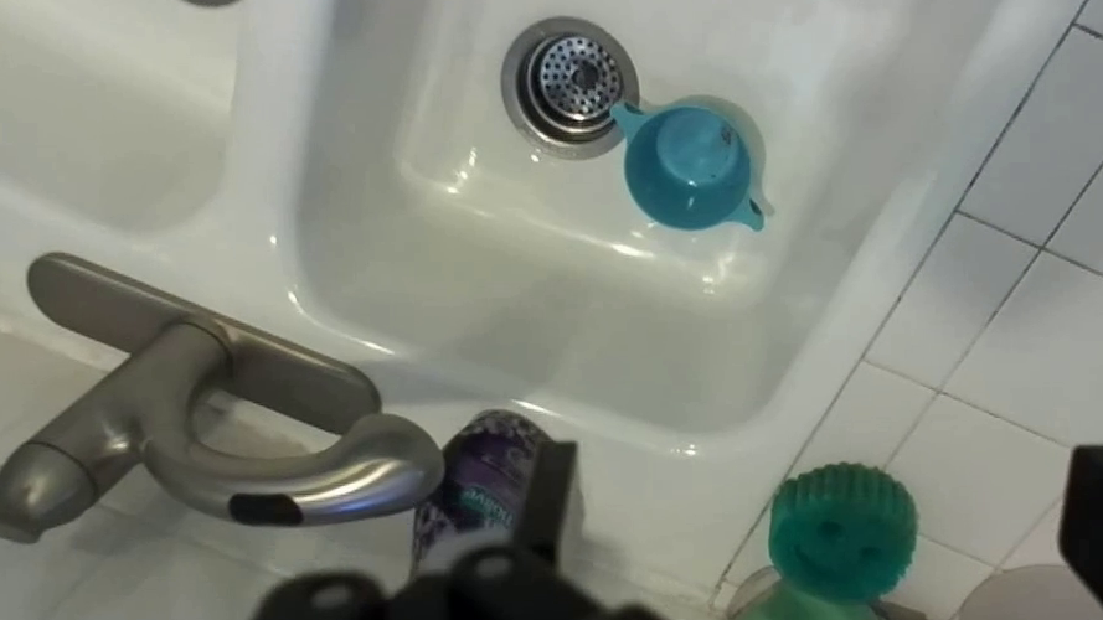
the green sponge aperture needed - 10 cm
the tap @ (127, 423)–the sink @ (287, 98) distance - 23 cm
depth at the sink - 59 cm
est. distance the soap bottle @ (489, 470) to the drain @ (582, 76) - 32 cm
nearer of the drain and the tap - the tap
